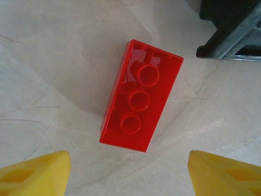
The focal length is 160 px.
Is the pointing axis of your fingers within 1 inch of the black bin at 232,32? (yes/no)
No

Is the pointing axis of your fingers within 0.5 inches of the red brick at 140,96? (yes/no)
No

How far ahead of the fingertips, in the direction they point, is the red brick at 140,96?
0.7 inches

